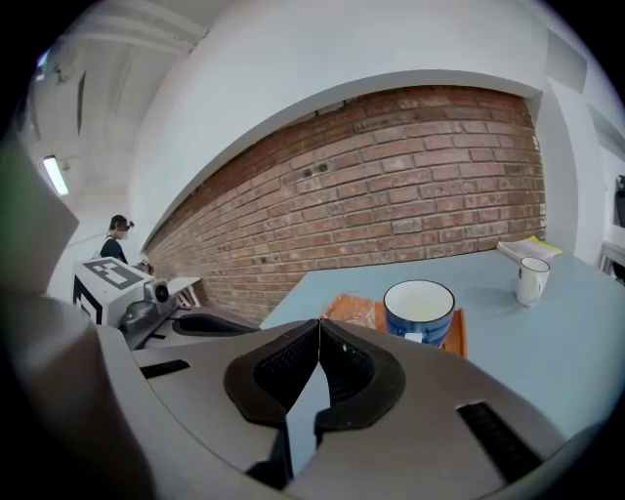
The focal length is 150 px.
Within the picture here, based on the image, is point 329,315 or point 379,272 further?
point 379,272

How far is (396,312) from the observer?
13.6 cm

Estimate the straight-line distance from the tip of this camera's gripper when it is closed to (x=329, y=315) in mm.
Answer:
189

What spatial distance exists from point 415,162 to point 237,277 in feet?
3.862

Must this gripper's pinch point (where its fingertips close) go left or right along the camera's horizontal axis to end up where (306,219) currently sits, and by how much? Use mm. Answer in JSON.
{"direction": "left", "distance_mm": 55}

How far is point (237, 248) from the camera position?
0.860 m

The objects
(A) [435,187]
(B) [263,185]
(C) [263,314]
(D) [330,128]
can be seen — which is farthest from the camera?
(C) [263,314]

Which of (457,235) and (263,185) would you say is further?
(263,185)

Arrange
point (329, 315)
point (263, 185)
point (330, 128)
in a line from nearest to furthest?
point (329, 315), point (330, 128), point (263, 185)

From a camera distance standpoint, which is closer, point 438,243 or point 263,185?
point 438,243

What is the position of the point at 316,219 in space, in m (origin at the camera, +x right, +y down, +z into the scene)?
(-0.014, -0.134, 0.628)

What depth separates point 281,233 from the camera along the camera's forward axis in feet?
2.337

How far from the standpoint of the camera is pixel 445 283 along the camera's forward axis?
14.01 inches

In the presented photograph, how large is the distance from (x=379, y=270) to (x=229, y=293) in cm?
112.7

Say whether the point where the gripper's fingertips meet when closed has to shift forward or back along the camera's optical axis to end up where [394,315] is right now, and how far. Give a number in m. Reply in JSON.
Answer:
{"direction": "forward", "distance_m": 0.026}

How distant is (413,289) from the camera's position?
0.159 metres

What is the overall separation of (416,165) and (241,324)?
65.0 cm

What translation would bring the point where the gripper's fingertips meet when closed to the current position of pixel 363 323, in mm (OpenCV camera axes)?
(79, 69, 119)

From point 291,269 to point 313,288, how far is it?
9.79 inches

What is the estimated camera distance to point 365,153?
0.482 metres

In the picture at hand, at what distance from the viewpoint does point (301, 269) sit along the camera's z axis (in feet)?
2.422

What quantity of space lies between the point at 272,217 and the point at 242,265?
1.379ft

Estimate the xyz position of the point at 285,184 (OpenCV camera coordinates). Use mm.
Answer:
(-155, -298, 623)

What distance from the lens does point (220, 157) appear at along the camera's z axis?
0.571m

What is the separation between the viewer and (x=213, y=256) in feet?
3.261

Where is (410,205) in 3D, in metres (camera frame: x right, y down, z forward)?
(0.336, -0.166, 0.487)

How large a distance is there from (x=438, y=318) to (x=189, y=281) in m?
1.714
